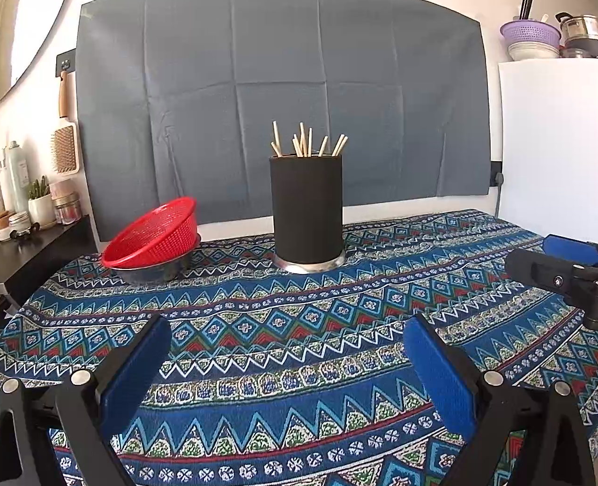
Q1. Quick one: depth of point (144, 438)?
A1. Its depth is about 0.159 m.

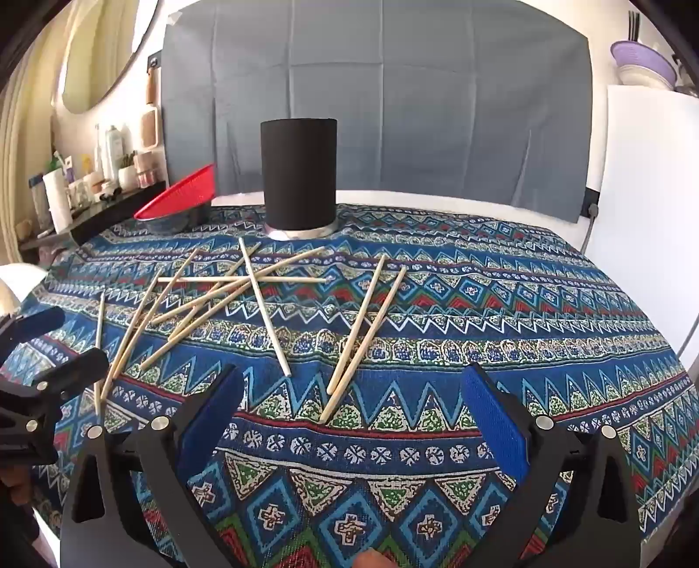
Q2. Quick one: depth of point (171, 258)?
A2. Its depth is about 0.313 m.

